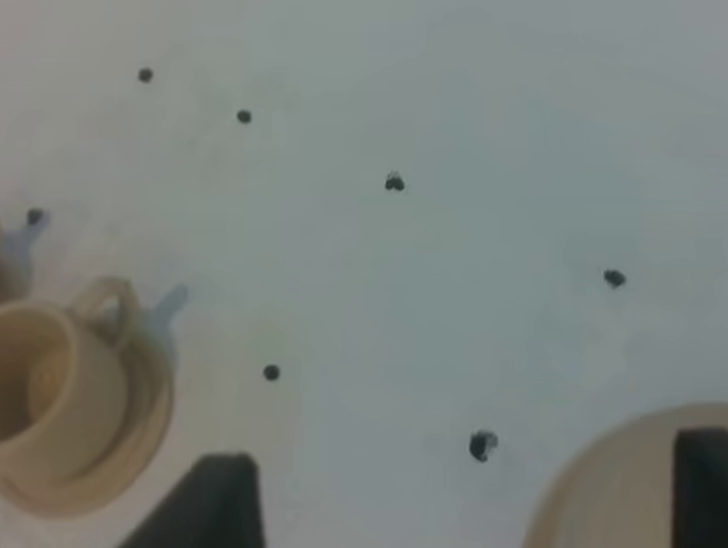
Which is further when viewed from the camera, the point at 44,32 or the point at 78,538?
the point at 44,32

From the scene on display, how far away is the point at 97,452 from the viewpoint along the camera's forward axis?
0.371 meters

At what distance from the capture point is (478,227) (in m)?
0.380

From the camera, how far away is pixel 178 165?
1.424ft

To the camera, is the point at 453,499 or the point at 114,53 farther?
the point at 114,53

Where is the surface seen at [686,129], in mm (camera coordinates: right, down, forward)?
(115, -51, 374)

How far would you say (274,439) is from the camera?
367 millimetres

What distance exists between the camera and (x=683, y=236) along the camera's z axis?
356mm

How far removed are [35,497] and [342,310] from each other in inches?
4.80

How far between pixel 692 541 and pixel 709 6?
32.6 cm

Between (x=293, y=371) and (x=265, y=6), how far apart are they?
0.172 m

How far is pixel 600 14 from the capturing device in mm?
406

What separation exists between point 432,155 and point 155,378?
0.129 metres

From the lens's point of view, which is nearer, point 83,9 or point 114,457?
point 114,457

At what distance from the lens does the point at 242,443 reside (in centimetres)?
37.0

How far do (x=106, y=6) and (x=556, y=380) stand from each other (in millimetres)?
276

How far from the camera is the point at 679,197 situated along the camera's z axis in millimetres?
363

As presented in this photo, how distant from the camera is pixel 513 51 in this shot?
0.411 m

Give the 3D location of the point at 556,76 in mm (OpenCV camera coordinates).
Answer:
(73, -75, 400)

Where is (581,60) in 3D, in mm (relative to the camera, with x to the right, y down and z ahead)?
(83, -81, 400)

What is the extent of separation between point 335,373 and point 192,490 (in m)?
0.264
